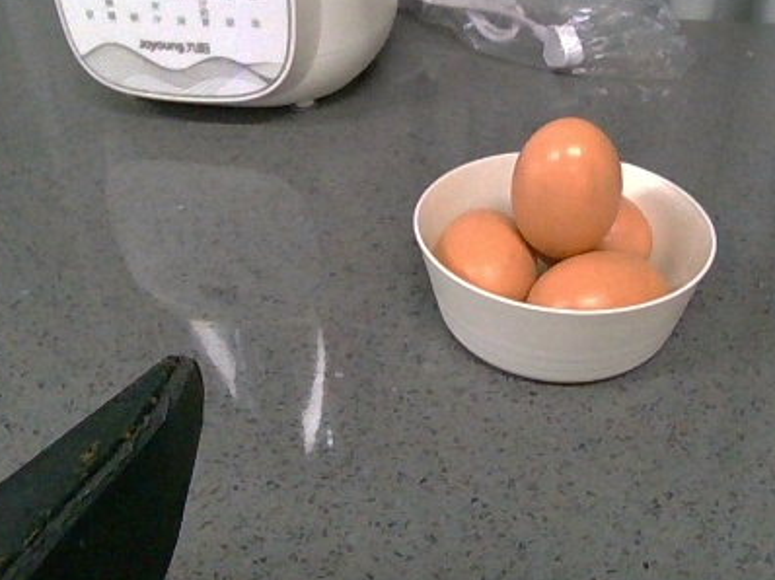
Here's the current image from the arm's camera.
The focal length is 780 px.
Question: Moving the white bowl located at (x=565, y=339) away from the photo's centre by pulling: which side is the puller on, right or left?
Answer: right

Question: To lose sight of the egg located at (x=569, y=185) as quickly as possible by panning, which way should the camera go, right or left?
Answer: left

